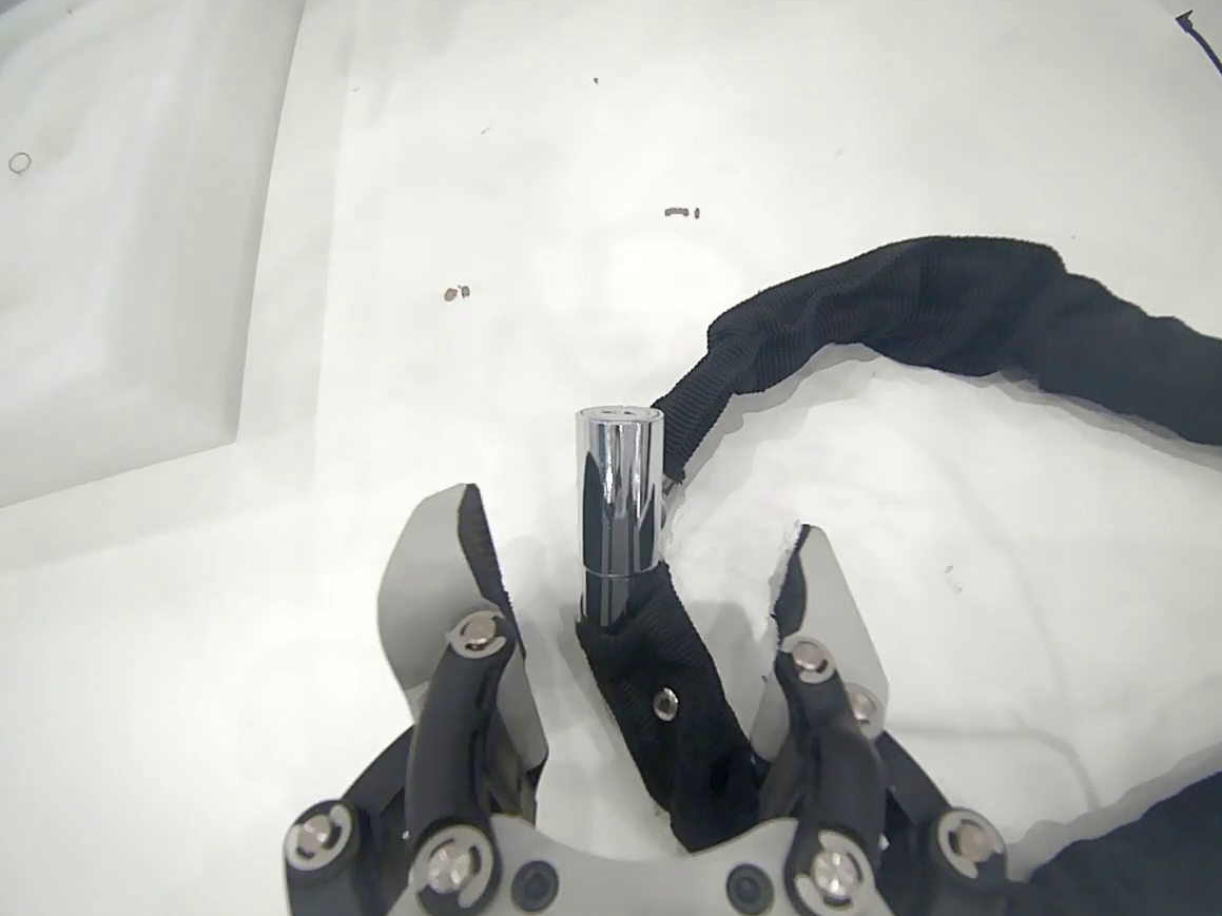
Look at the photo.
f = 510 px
1. I'd like to know the width of the chrome cylinder.
The chrome cylinder: about 1.7 cm.
2. Next: overall length of the chrome cylinder.
Looks like 4.6 cm.
